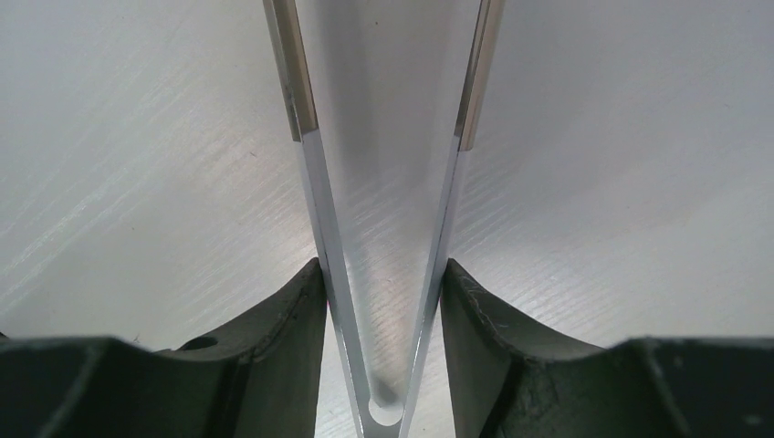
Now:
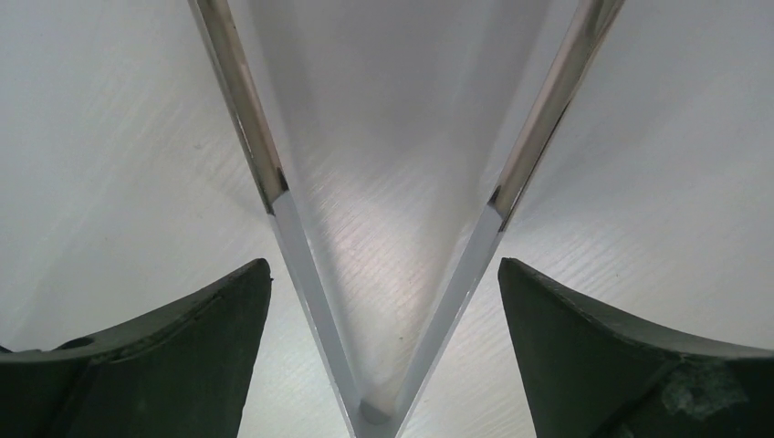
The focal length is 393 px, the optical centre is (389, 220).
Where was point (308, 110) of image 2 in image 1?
[377, 139]
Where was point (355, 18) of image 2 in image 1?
[444, 61]
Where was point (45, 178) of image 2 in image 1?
[87, 157]
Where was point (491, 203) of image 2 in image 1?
moved
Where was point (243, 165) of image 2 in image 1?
[297, 180]
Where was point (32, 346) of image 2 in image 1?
[21, 326]
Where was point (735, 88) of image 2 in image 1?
out of view
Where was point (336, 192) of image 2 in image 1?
[385, 222]
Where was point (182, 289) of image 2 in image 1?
[200, 293]
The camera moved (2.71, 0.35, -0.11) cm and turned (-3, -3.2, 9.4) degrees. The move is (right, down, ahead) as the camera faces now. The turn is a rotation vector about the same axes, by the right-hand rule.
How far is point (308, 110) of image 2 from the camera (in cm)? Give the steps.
Same point in image 1: (377, 139)
Lens distortion: small
Corrected for the turn = (377, 139) rotated by (3, 3.2, -9.4) degrees = (384, 119)
Parallax in x = 384 - 308 = 76 px
Pixels from centre = 384 - 389 = -5 px
Depth = (focal length * move right - pixels from centre * move ahead) / parallax = (393 * 2.71 - (-5) * (-0.11)) / 76 = (1065.03 - 0.55) / 76 = 1064.48 / 76 = 14.0 cm
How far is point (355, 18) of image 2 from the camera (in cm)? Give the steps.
Same point in image 1: (444, 61)
Lens distortion: small
Corrected for the turn = (444, 61) rotated by (3, 3.2, -9.4) degrees = (439, 26)
Parallax in x = 439 - 355 = 84 px
Pixels from centre = 439 - 389 = 50 px
Depth = (focal length * move right - pixels from centre * move ahead) / parallax = (393 * 2.71 - 50 * (-0.11)) / 84 = (1065.03 - (-5.5)) / 84 = 1070.53 / 84 = 12.7 cm
